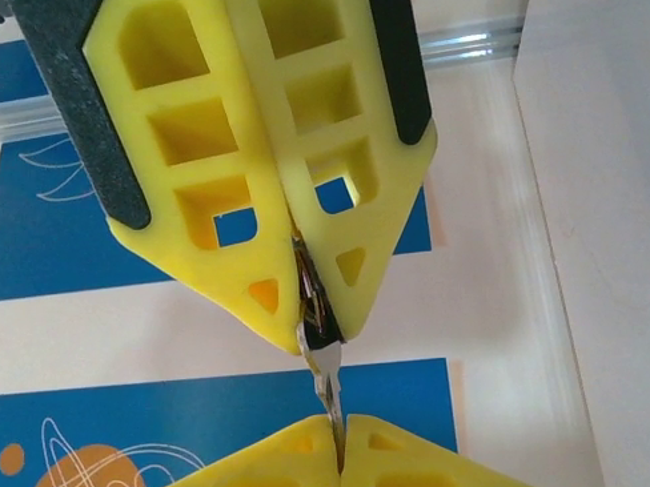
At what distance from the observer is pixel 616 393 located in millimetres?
412

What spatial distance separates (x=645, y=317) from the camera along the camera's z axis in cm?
34.3

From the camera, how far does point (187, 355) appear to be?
622 mm

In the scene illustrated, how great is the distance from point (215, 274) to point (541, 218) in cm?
57.4

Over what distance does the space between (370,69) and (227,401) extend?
0.57 m

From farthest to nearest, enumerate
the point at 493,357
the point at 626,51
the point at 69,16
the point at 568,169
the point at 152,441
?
the point at 152,441, the point at 493,357, the point at 568,169, the point at 626,51, the point at 69,16

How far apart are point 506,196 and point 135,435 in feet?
1.68

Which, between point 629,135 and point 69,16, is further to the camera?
point 629,135

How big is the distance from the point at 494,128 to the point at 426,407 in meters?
0.35

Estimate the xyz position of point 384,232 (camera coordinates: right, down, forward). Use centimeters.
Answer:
(0.9, -0.2, 8.3)

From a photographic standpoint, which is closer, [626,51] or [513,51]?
[626,51]

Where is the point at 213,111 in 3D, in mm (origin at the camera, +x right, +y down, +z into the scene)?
(-15, -18, 73)

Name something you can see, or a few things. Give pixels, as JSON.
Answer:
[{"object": "key", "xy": [325, 371]}]

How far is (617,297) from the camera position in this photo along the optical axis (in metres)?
0.39

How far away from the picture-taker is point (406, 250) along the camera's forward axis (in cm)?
61.6

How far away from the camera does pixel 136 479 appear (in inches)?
22.89

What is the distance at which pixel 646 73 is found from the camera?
30.5 cm

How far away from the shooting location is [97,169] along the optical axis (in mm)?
73
